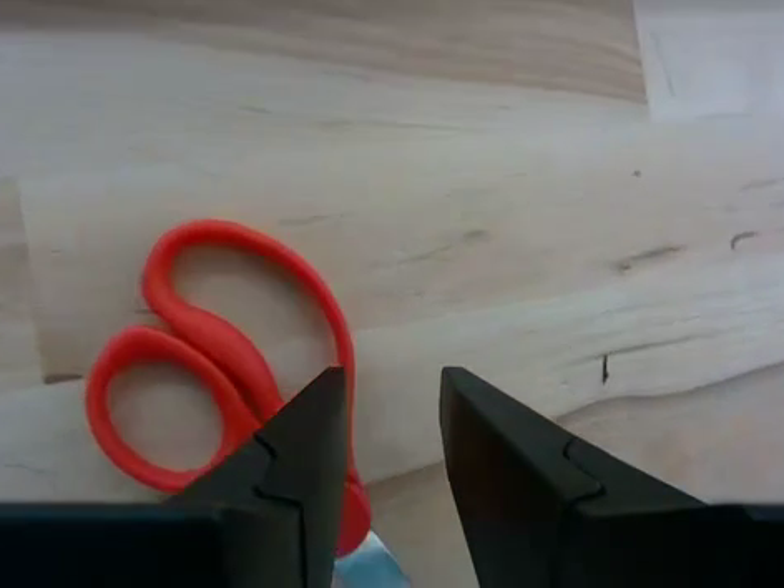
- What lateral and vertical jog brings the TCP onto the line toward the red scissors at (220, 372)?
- 37 mm left, 1 mm up
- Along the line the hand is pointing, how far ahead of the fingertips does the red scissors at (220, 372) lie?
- 5 mm
